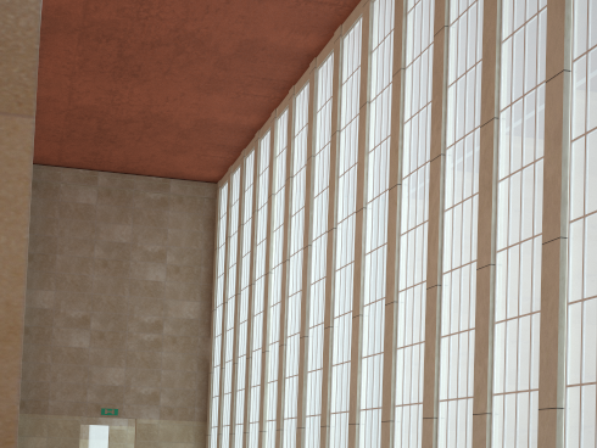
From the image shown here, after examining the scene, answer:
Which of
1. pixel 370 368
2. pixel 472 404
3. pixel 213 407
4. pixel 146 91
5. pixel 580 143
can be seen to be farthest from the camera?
pixel 213 407

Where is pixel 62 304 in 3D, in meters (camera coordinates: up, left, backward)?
(-4.42, 12.88, -59.04)

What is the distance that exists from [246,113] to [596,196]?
30437 mm

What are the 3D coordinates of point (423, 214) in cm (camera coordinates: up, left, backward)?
(23, -347, -3032)

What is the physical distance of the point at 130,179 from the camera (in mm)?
61185

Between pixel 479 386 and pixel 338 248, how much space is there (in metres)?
13.7

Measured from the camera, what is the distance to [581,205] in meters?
21.8

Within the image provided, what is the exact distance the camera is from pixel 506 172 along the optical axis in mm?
25458

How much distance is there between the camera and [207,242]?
6187cm

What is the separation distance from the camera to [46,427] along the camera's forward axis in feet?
189

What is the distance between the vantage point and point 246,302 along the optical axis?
52.6 meters

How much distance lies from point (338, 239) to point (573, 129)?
16.5 meters

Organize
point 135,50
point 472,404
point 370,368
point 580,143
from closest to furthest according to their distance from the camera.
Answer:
point 580,143 → point 472,404 → point 370,368 → point 135,50

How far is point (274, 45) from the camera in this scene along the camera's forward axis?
42.3m

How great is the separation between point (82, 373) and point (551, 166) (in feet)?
133

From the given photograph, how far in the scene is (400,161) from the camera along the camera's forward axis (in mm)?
32498

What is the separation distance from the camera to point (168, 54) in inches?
1715

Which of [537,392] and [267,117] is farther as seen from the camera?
[267,117]

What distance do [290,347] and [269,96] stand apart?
11.4m

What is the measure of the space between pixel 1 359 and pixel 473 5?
24328 mm

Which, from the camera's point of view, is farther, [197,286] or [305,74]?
[197,286]

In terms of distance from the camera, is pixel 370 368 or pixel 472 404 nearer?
pixel 472 404

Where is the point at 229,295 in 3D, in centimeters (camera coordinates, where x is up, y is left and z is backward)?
(-376, 363, -5701)
